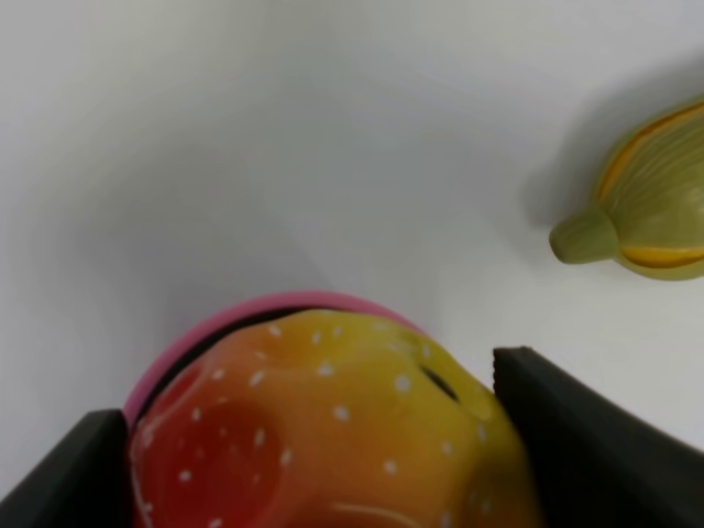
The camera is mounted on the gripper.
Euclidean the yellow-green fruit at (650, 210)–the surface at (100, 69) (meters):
0.163
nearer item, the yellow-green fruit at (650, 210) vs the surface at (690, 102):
yellow-green fruit at (650, 210)
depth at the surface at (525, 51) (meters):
0.213
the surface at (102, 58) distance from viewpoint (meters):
0.202
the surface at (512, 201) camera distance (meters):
0.207
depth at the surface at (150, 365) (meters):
0.193
